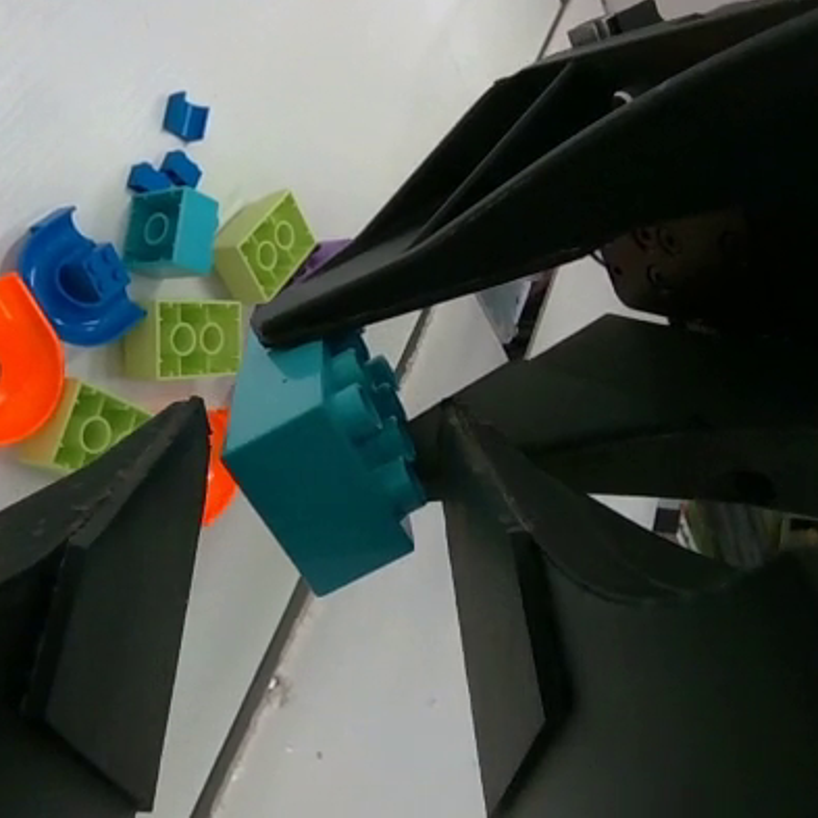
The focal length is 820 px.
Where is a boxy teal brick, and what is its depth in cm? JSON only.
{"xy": [317, 452], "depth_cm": 12.8}
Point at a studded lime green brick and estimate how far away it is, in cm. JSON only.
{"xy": [267, 240], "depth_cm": 37.4}
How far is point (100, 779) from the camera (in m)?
0.087
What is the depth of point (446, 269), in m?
0.137
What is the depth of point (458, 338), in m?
0.554
